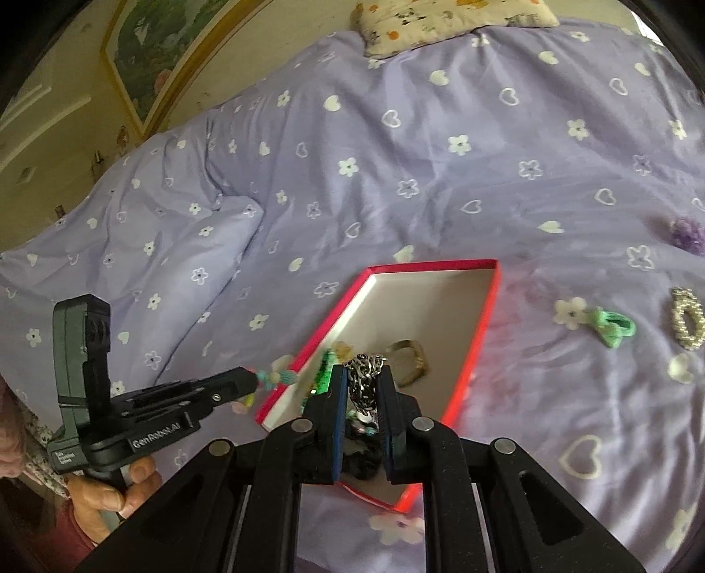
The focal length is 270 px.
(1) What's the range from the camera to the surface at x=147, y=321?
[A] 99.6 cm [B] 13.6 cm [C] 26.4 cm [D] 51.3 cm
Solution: D
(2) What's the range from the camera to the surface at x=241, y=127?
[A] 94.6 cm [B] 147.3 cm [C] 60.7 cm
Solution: C
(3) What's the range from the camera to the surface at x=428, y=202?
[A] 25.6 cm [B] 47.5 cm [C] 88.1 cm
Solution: B
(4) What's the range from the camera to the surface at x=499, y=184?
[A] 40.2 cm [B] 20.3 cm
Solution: A
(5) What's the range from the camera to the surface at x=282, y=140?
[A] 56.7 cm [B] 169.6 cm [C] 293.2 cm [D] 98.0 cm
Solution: A
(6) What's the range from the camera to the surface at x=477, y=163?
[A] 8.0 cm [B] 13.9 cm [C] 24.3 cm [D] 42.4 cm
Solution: D
